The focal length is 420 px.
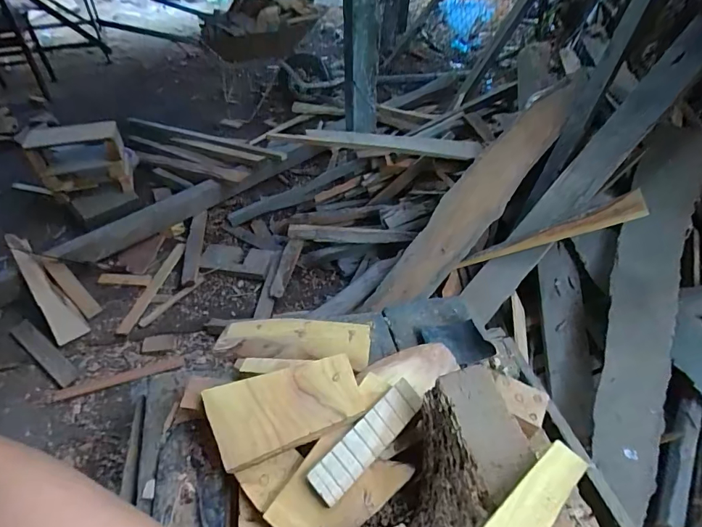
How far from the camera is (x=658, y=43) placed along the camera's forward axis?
1.87 meters

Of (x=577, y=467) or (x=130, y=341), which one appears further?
(x=130, y=341)

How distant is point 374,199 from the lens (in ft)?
6.30

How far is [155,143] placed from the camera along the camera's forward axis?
2.33 metres

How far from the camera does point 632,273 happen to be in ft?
4.12

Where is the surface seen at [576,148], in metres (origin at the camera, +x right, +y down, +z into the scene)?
(0.723, -0.368, 1.354)

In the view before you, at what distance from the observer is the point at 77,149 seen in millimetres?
1691

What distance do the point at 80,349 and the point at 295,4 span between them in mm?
1990

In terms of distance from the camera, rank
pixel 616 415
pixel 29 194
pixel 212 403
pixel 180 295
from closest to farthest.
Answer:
pixel 212 403 → pixel 616 415 → pixel 180 295 → pixel 29 194

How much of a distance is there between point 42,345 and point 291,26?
196.6cm

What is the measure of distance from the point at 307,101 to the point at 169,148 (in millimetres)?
943

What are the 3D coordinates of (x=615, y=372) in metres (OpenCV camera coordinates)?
(0.716, 0.296, 1.147)

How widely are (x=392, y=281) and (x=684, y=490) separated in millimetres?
943

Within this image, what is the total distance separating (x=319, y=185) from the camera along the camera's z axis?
74.84 inches

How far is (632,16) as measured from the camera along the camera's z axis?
1.30m

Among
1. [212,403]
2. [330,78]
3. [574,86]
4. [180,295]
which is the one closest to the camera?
[212,403]

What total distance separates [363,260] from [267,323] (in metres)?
0.85

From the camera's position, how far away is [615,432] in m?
1.08

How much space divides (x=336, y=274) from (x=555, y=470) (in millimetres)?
1238

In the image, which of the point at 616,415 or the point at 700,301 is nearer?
the point at 616,415

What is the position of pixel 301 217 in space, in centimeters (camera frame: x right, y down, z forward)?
(-21.2, -19.7, 180.9)

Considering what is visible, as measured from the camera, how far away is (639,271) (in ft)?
4.09

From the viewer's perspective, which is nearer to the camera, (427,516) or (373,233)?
(427,516)
